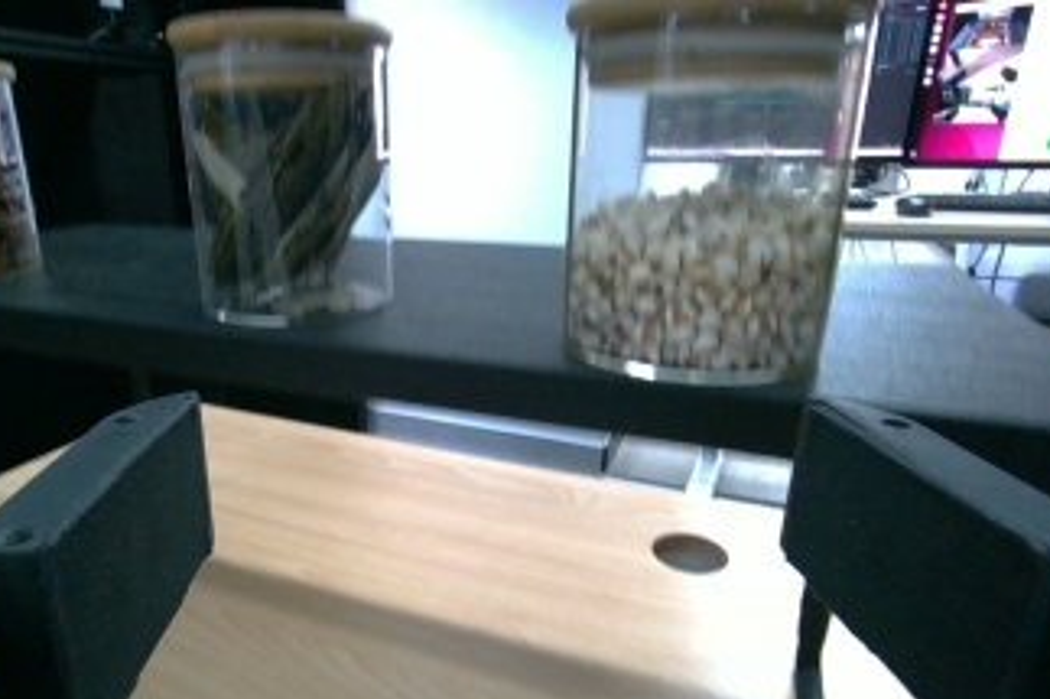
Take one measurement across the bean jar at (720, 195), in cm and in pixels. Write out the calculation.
Physical span ≈ 5.8 cm
Edges: (573, 195), (843, 195)
Apparent span = 843 − 573 = 270 px
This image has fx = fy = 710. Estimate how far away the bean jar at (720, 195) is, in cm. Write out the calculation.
Distance = focal length × physical span ÷ apparent span = 710 × 5.8 ÷ 270 = 15.3 cm
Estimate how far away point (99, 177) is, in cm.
147.8
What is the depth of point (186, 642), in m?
0.403
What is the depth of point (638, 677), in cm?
37.1
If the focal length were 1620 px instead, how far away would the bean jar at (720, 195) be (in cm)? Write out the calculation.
Distance = focal length × physical span ÷ apparent span = 1620 × 5.8 ÷ 270 = 34.8 cm
